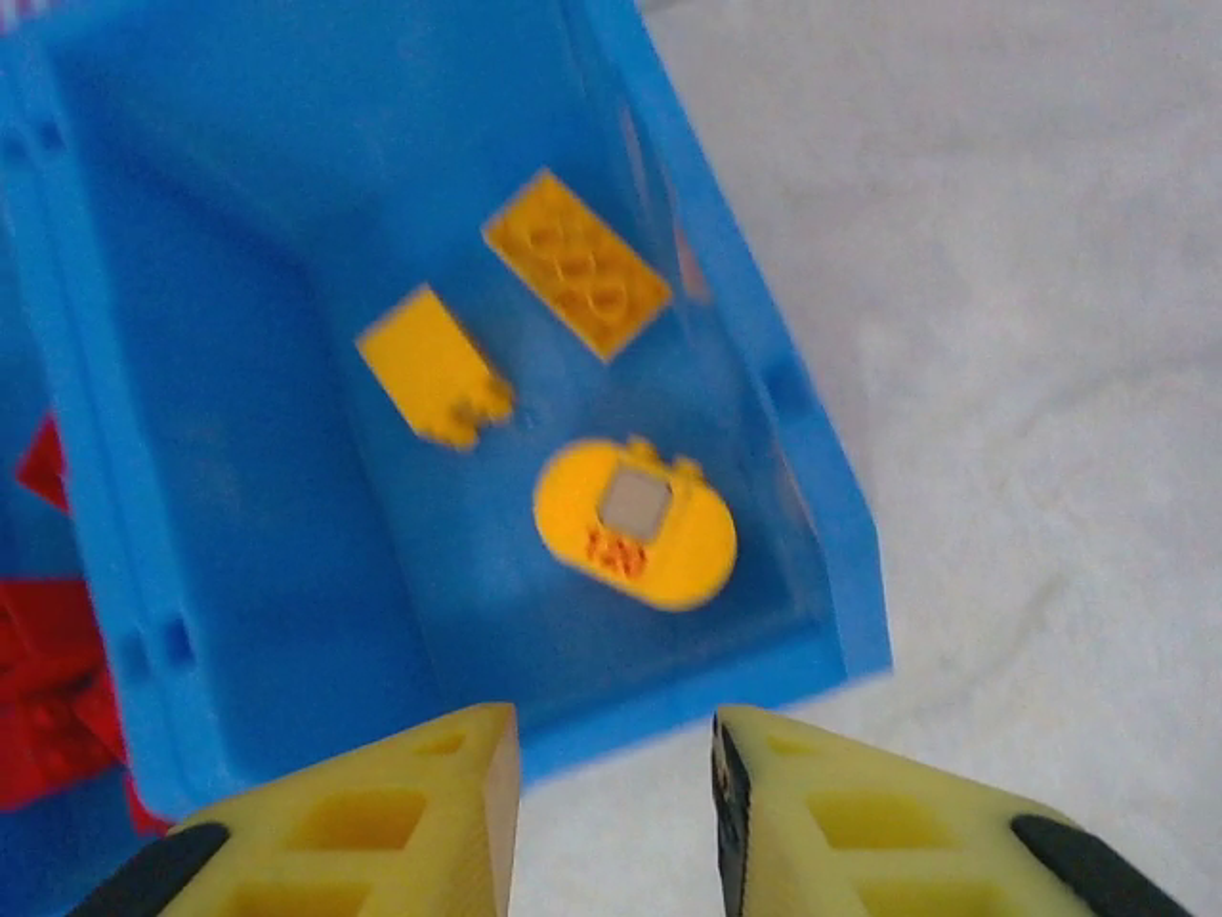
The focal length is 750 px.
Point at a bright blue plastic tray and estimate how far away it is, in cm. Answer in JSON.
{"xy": [239, 172], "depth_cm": 25.0}
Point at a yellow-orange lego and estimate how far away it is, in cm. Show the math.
Pixel: (548, 237)
Opposite edges: (542, 299), (612, 229)
Size in the image = √((612 − 542)² + (299 − 229)²) = 99 px
True size ≈ 3.3 cm
Distance from the camera = focal length × true size / size in the image = 750 × 3.3 / 99 = 25.0 cm
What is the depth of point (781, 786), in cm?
6.9
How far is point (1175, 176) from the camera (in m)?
0.247
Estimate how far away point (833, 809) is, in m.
0.069
